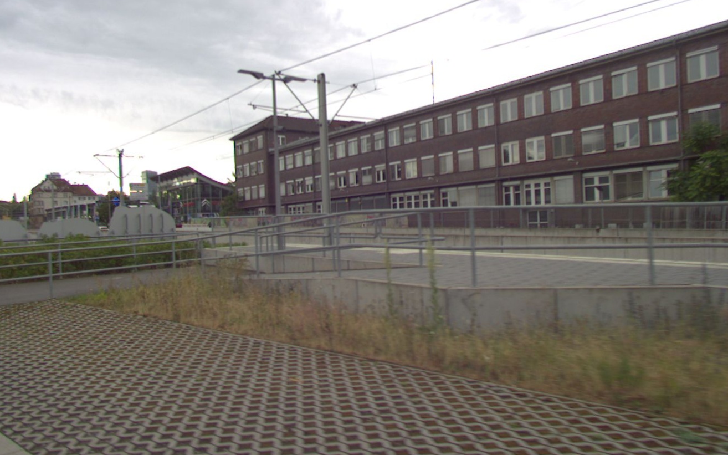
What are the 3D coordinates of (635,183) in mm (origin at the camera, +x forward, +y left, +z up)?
(41757, -20291, 3177)

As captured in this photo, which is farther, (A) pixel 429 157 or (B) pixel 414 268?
(A) pixel 429 157

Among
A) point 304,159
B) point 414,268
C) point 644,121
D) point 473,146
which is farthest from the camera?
point 304,159

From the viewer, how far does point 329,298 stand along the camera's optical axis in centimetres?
776

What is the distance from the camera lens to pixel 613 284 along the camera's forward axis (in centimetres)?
632

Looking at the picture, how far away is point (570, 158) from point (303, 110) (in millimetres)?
31262

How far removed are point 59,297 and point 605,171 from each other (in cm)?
4136

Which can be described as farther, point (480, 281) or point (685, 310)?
point (480, 281)

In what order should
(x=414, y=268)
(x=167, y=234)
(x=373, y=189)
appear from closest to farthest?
1. (x=414, y=268)
2. (x=167, y=234)
3. (x=373, y=189)

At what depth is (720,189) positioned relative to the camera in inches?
1388

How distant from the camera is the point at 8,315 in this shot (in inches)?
351

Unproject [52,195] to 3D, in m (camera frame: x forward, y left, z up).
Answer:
(76.48, 43.73, 4.31)

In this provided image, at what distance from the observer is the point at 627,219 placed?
42.2 metres

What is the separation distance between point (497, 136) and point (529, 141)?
3.63 m

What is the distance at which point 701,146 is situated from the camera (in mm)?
37500

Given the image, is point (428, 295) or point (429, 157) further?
point (429, 157)

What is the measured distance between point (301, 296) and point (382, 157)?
57331 millimetres

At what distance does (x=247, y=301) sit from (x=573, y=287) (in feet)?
16.3

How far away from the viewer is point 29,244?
16227mm

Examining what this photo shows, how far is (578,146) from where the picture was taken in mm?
45136

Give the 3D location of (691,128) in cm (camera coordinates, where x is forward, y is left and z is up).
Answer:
(3701, -2165, 634)

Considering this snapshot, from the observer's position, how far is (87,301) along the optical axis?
9588 mm

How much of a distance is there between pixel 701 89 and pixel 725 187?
7090 millimetres
